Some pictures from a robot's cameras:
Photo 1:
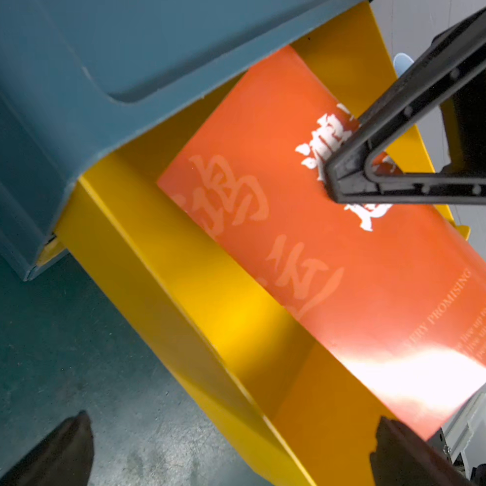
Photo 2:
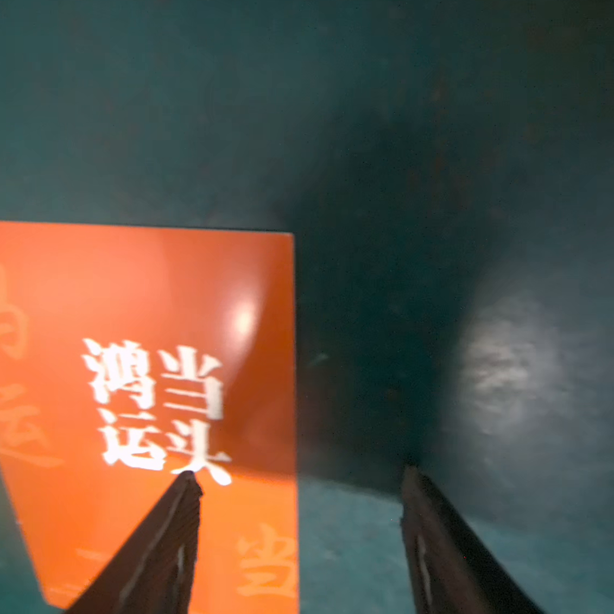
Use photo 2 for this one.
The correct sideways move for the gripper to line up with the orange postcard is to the left.
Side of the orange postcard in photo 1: right.
